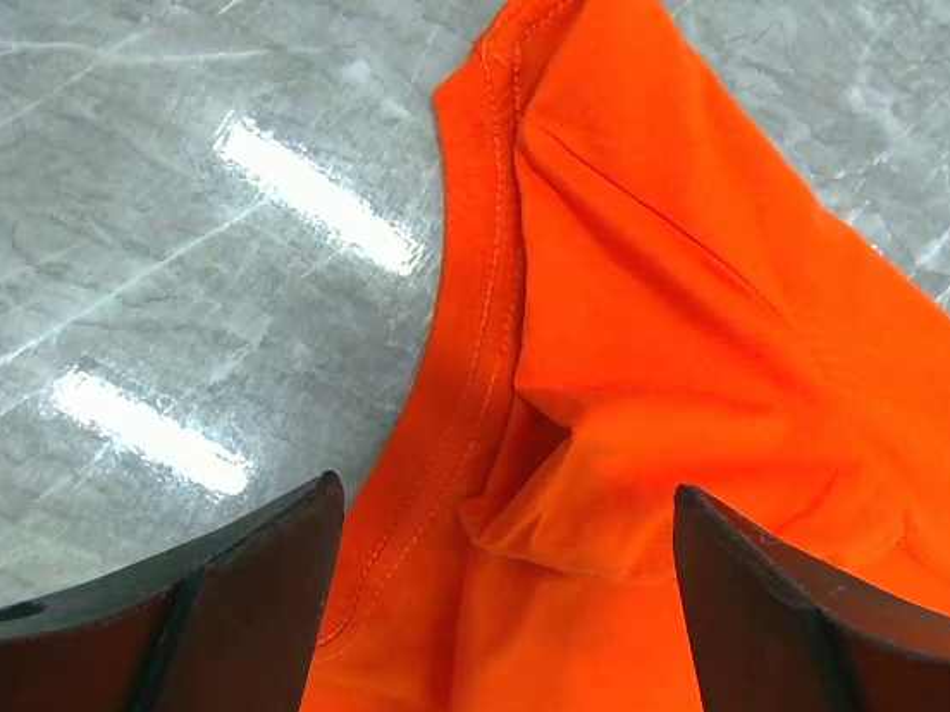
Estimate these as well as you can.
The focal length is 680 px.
Am I, at my fingertips, closer than 6 centimeters to the orange cloth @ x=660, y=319?
No
